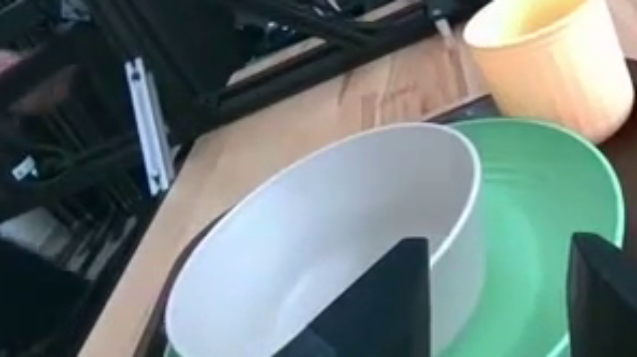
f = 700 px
the spot at pixel 532,18 distance to camera:
17.1 inches
the spot at pixel 500,153 distance to camera:
16.2 inches
the spot at pixel 560,203 distance to camera:
14.1 inches
the spot at pixel 201,121 distance to camera:
32.3 inches
the spot at pixel 89,158 distance to camera:
35.6 inches
